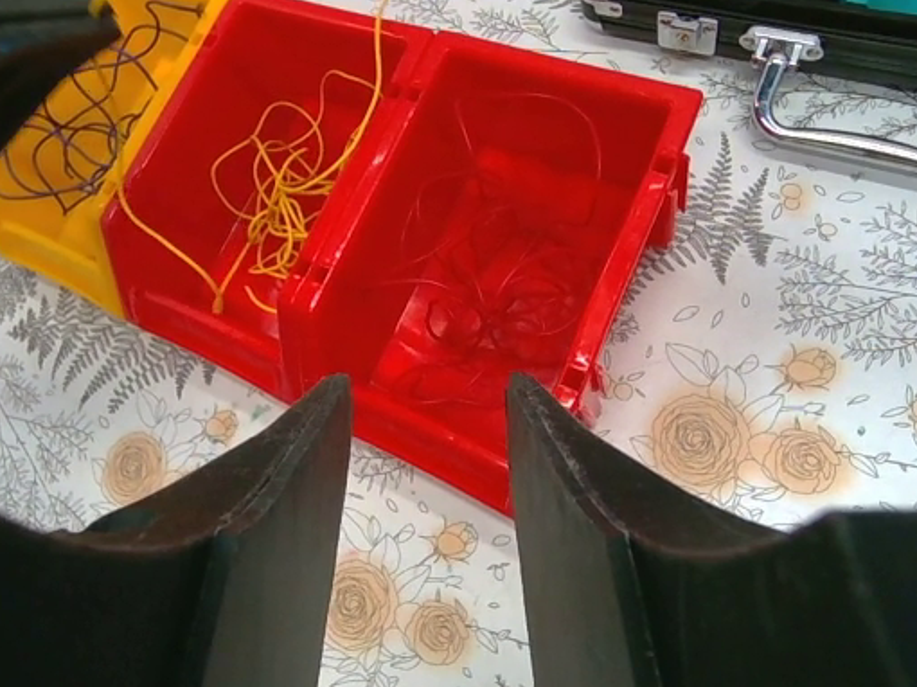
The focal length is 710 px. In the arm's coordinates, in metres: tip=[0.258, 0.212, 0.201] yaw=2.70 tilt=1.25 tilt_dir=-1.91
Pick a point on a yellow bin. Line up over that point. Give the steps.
Yellow bin: at (40, 202)
Where the gripper would land: (558, 484)
Error right in the image ≈ -0.292 m
Error up in the image ≈ 0.167 m
Image right, in the arm's axes = (cos(yaw), sin(yaw)) = (cos(2.70), sin(2.70)) = (-0.904, 0.427)
Image up, in the arm's axes = (-sin(yaw), cos(yaw)) = (-0.427, -0.904)
Move = error right * image right + error up * image up = -0.292 * (-0.904, 0.427) + 0.167 * (-0.427, -0.904) = (0.193, -0.276) m
Target = tip + move = (0.258, 0.212) + (0.193, -0.276) = (0.451, -0.064) m
Distance to move = sqrt(0.193^2 + (-0.276)^2) = 0.337 m
Lined up already (within 0.02 m)? 0.337 >= 0.02, so no
